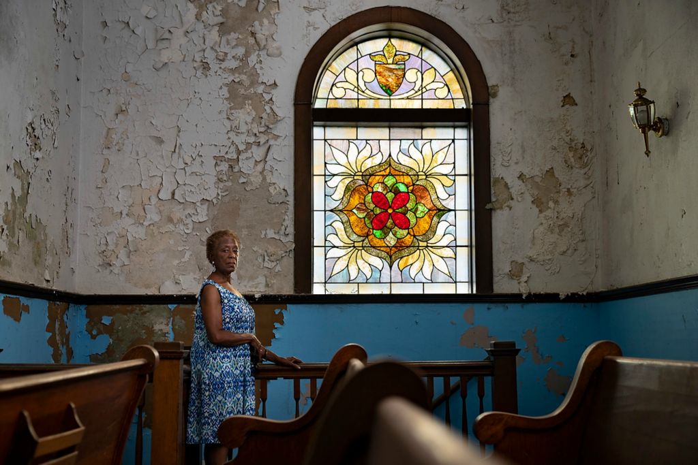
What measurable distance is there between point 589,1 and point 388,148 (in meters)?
2.09

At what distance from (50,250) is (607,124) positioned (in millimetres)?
4348

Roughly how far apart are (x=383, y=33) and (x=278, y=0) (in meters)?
0.93

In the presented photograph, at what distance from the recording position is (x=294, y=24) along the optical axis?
6.68 m

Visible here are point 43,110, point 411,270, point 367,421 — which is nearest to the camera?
point 367,421

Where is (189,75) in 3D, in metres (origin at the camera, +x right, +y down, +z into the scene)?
(-1.29, -1.27, 6.56)

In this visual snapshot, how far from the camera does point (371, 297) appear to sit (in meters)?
6.32

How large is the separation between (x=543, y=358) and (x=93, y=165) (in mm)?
3861

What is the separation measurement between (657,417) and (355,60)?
5.19m

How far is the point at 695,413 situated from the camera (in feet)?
6.57

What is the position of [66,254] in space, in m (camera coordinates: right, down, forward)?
(-2.13, 0.17, 6.11)

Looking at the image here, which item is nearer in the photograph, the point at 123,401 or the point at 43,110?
the point at 123,401

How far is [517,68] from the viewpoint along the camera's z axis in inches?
265

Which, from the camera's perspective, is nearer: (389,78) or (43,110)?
(43,110)

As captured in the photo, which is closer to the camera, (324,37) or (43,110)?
(43,110)

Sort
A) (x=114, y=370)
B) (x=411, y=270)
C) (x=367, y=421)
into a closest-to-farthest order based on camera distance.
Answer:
(x=367, y=421), (x=114, y=370), (x=411, y=270)

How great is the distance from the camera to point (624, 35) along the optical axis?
608cm

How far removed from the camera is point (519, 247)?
6.48 meters

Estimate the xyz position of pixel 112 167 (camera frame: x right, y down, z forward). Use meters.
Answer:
(-1.88, -0.52, 6.45)

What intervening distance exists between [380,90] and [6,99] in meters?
3.09

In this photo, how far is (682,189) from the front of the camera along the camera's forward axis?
503cm

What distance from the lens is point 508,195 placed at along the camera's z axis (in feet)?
21.5

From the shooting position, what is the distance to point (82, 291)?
6.27 meters
